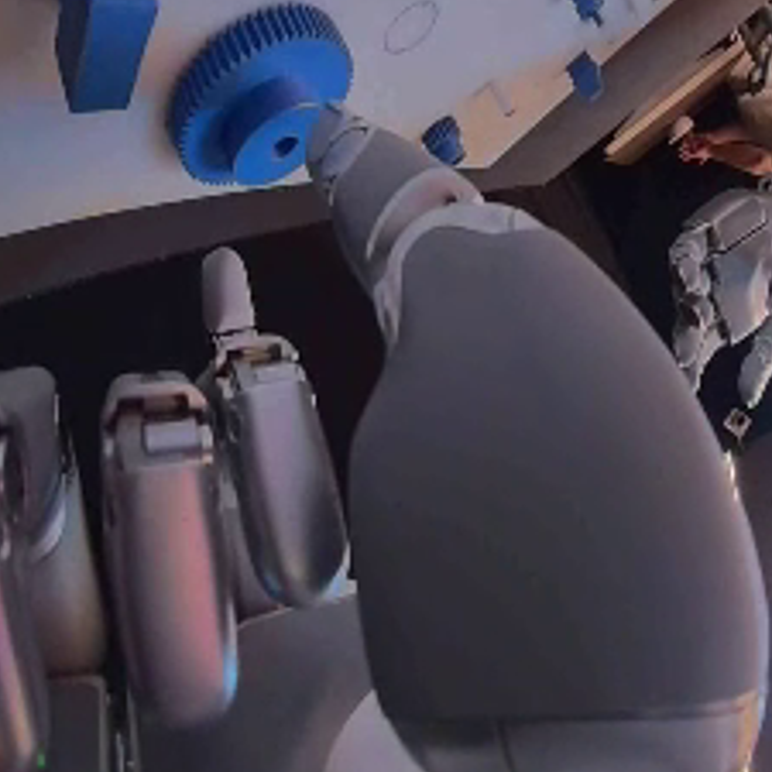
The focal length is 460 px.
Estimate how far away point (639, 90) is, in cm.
48.0
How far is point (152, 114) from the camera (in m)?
0.13
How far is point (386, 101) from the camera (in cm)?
20.4
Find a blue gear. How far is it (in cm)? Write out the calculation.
Position in the image: (245, 108)
Opposite edges: (200, 181), (314, 9)
Span in pixels = sqrt((314 - 200)^2 + (181 - 9)^2) = 206 px
Real span: about 5.6 cm
Depth = focal length * real span / span in pixels = 460 * 5.6 / 206 = 12.5 cm
